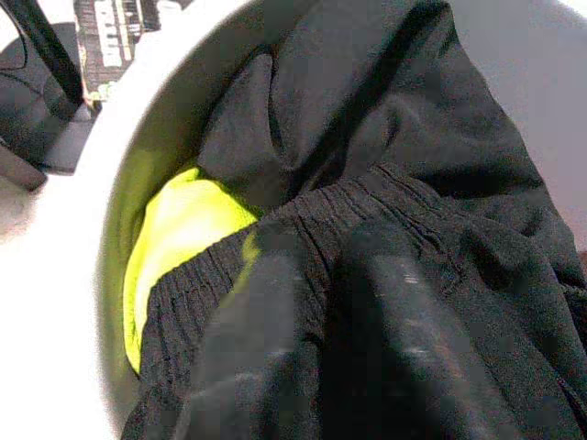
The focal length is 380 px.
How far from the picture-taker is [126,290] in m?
0.121

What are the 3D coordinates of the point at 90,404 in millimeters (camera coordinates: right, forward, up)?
(-56, 100, -50)

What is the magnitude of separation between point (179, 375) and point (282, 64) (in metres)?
0.113

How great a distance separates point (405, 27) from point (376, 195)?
6.9 cm

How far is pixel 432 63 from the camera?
15.3 cm

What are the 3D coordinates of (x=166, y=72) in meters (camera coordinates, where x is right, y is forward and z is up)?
(-0.043, 0.122, 0.050)

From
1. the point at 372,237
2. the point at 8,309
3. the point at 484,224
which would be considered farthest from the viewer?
the point at 8,309

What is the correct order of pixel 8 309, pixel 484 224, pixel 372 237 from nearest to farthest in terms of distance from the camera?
pixel 372 237 < pixel 484 224 < pixel 8 309

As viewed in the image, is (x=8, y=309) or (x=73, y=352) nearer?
(x=73, y=352)

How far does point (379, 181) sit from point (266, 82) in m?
0.057

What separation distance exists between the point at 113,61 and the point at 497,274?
60.7cm

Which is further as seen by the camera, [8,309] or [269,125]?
[8,309]

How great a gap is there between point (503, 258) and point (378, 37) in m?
0.085

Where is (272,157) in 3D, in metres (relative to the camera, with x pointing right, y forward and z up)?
(-0.008, 0.127, 0.022)

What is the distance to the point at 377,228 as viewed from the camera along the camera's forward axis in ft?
0.309

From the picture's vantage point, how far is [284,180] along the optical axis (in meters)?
0.131

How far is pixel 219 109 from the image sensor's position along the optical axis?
147 mm

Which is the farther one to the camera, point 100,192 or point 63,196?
point 63,196

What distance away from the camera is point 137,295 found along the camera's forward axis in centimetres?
11.8

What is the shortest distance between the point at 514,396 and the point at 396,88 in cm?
11.7

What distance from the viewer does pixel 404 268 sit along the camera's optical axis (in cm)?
6.9

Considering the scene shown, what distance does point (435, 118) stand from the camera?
0.149m

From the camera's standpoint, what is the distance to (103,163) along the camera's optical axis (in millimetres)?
115
